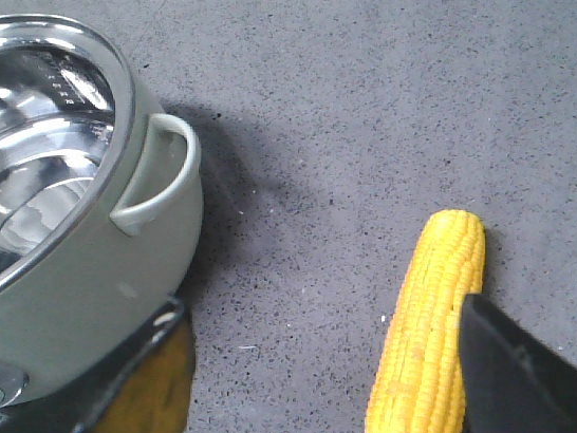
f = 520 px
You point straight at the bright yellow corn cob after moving 0.051 m right and 0.131 m down.
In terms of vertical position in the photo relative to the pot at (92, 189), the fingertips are further down.
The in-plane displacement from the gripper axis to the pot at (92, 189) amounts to 0.119 m left and 0.023 m down.
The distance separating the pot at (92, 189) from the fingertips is 0.199 m.
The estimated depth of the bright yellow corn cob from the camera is 0.275 m.
